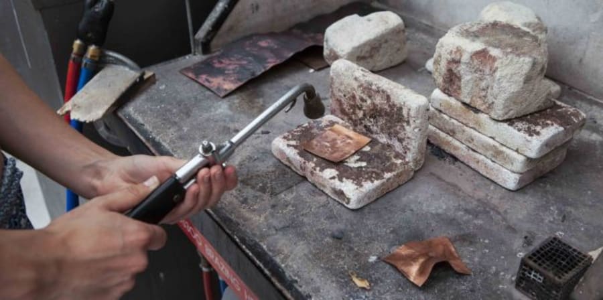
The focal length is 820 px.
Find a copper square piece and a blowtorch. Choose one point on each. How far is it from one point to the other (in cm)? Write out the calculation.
Copper square piece: pixel (425, 258), depth ≈ 96.1 cm
Blowtorch: pixel (217, 156), depth ≈ 98.6 cm
Gap in the image plane ≈ 27.4 cm
Depth gap = 98.6 - 96.1 = 2.5 cm
Distance = sqrt(gap in the image plane^2 + depth gap^2) = sqrt(27.4^2 + 2.5^2) = 27.5 cm
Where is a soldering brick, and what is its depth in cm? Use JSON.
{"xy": [520, 128], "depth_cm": 107.6}
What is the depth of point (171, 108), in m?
1.27
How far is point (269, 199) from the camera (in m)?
1.07
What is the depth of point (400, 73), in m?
1.38
